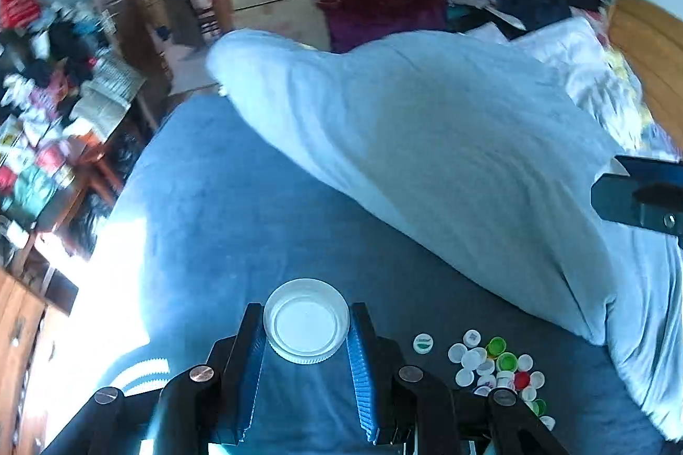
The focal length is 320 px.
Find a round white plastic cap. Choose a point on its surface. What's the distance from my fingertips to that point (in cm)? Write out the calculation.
Where the fingertips would meet: at (302, 317), depth ≈ 13.1 cm
Round white plastic cap: at (306, 314), depth ≈ 11.5 cm
Ahead = object depth - fingertip depth = 11.5 - 13.1 = -1.6 cm
Right of the fingertips ≈ 0.1 cm
Down from the fingertips ≈ -0.5 cm
Distance = √(ahead² + right² + down²) = √((-1.6)² + 0.1² + (-0.5)²) = 1.7 cm
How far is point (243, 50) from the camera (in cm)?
81.1
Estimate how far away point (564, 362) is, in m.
0.372
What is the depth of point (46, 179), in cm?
98.6
